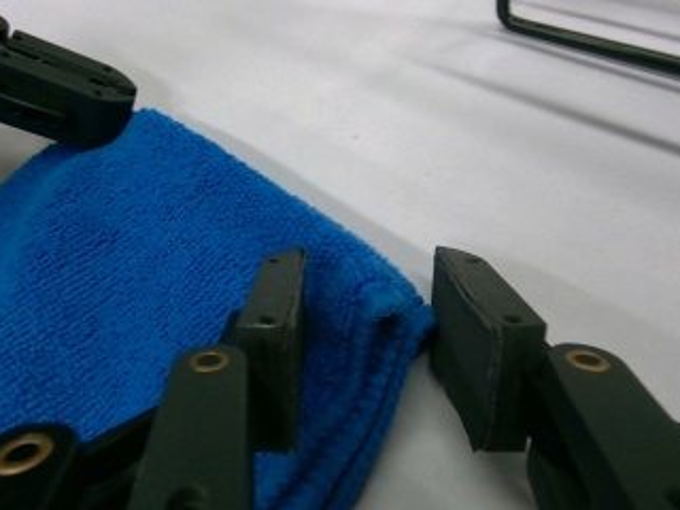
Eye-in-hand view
Input: Report the depth value at point 525,268. (Unit: cm) Roughly is fine.
Output: 12 centimetres.
Input: What's the front-to-back distance from point 71,319 to point 632,35, relative to the camera in cm? Roughly is fine.
Output: 3 centimetres.
Input: Distance from camera to point 141,377 minus distance to point 521,345: what is it in cm? Roughly is fine.
Output: 3 centimetres.
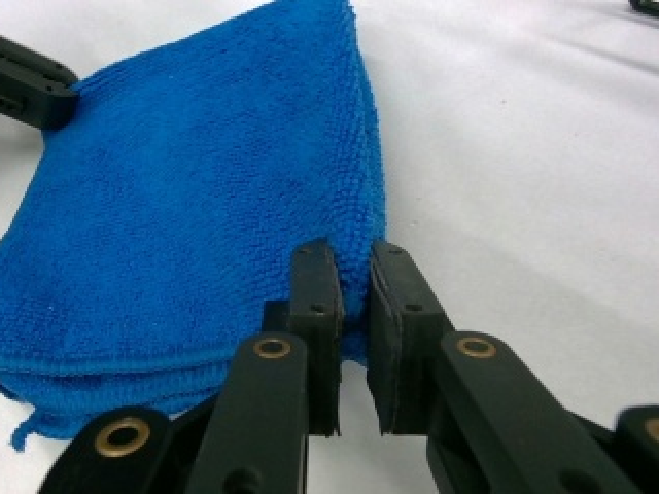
Input: Report the depth value at point 151,365. (Unit: cm) Roughly is fine.
Output: 13 centimetres.
Input: Distance from camera to point 627,81 minus distance to point 66,431: what is it in cm? Roughly is fine.
Output: 3 centimetres.
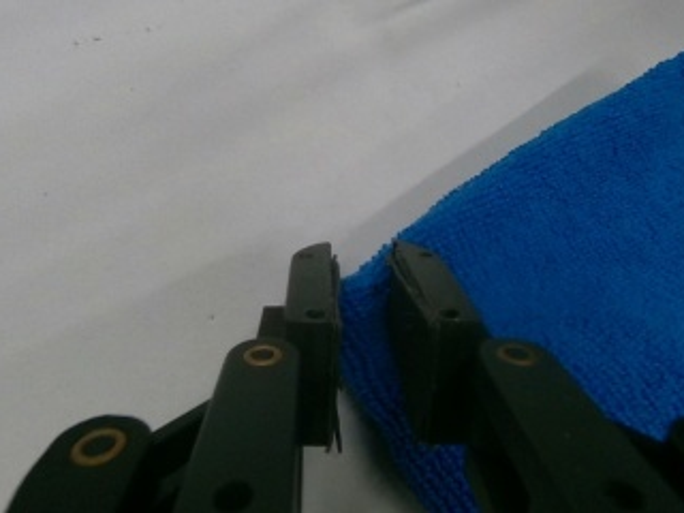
Input: Report the depth value at point 56,92. (Unit: cm) Roughly is fine.
Output: 13 centimetres.
Input: Distance from camera to point 484,150 minus distance to point 394,492: what is it in cm? Roughly is fine.
Output: 5 centimetres.
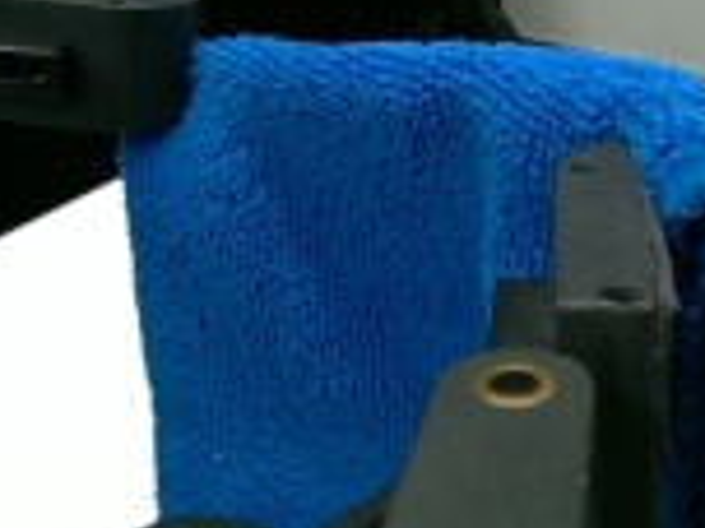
Input: Report the depth value at point 243,238. (Unit: cm) Roughly is fine.
Output: 18 centimetres.
Input: Distance from camera to point 387,25 minus distance to point 507,368: what is it in cm? Roughly is fine.
Output: 180 centimetres.
